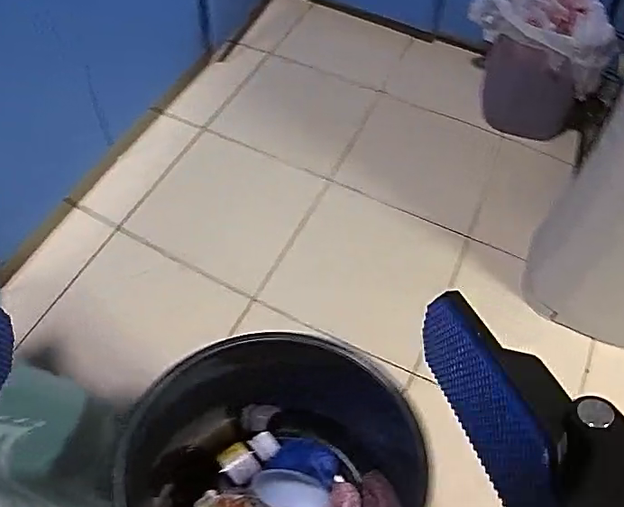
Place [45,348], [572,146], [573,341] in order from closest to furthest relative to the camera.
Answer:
[45,348] → [573,341] → [572,146]

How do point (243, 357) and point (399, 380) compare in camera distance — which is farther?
point (399, 380)

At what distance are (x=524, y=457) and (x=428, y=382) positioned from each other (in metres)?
0.844

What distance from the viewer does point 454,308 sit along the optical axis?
11.4cm

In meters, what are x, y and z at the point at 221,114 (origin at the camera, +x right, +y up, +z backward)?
(-0.199, 0.307, -1.189)

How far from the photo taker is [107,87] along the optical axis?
0.963m

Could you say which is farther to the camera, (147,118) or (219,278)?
(147,118)

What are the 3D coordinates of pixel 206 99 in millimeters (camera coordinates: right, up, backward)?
(-237, 348, -1210)

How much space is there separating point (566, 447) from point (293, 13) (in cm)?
149.8

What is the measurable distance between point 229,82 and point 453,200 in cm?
58.2

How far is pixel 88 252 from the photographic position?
975 millimetres

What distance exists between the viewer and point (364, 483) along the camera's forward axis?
567 mm

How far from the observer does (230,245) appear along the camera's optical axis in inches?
39.74

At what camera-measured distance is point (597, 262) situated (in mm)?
805

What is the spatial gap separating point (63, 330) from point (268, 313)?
1.164ft

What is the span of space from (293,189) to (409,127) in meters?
0.318

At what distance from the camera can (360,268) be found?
1.002m

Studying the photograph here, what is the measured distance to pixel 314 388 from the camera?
0.513m

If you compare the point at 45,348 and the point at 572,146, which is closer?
the point at 45,348

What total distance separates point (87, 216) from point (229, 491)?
2.194 feet

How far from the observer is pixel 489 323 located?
952mm

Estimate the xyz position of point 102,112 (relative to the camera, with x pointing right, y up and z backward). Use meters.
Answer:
(-0.400, 0.265, -0.983)

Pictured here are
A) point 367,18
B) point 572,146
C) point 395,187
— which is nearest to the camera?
point 395,187
